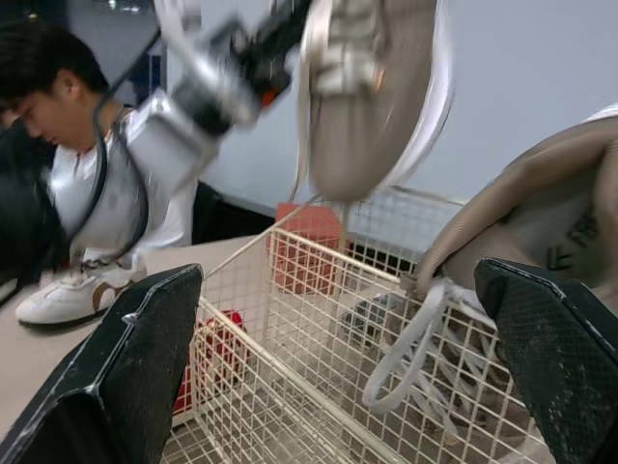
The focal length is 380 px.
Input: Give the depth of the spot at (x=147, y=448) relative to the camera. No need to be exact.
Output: 7 centimeters
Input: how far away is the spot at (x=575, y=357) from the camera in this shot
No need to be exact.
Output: 6 centimeters
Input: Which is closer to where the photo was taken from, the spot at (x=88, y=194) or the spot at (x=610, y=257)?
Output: the spot at (x=610, y=257)
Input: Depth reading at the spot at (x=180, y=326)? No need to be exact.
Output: 8 centimeters
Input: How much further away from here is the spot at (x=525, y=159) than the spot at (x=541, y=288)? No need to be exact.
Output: 8 centimeters
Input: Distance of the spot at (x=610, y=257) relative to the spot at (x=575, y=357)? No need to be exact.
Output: 10 centimeters
